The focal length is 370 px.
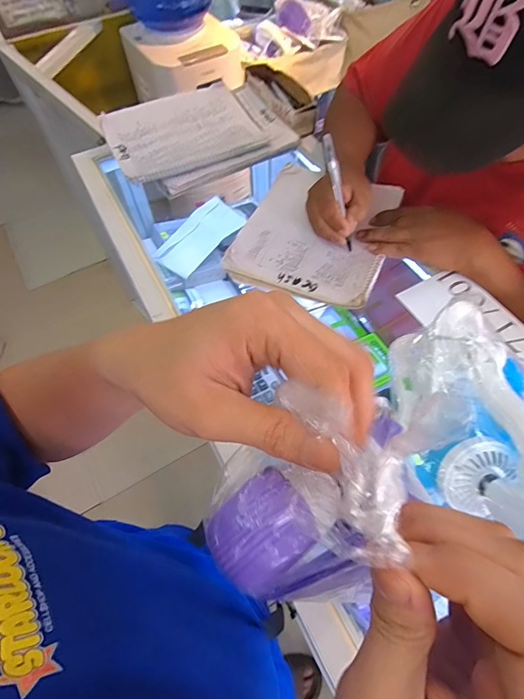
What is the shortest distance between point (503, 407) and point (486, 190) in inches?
13.50

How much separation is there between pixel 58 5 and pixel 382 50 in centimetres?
128.2

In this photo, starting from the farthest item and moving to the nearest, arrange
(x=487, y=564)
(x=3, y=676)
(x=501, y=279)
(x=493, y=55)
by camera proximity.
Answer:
(x=501, y=279)
(x=493, y=55)
(x=3, y=676)
(x=487, y=564)

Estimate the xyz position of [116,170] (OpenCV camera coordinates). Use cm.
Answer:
(-27.7, -34.3, 71.6)

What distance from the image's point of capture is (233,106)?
2.264 feet

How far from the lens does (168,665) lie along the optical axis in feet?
0.792

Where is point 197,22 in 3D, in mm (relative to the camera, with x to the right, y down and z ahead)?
(-214, -1080, 1236)

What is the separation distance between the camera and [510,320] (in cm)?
48.0

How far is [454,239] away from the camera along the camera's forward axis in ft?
1.604

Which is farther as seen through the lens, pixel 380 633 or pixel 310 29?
pixel 310 29

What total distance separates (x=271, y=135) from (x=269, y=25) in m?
1.253

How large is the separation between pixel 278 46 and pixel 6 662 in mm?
1837

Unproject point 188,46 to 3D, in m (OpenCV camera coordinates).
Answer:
(-0.241, -0.993, 1.226)

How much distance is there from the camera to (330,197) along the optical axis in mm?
483

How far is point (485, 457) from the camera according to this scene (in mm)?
326

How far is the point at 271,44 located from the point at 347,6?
12.56 inches

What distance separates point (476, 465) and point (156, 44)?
1.552 meters

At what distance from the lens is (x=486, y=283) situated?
503 millimetres

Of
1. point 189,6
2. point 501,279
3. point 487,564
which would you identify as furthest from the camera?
point 189,6

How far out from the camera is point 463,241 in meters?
0.485

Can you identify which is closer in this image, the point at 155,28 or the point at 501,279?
the point at 501,279

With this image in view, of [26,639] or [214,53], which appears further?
[214,53]

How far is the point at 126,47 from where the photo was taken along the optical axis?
49.71 inches
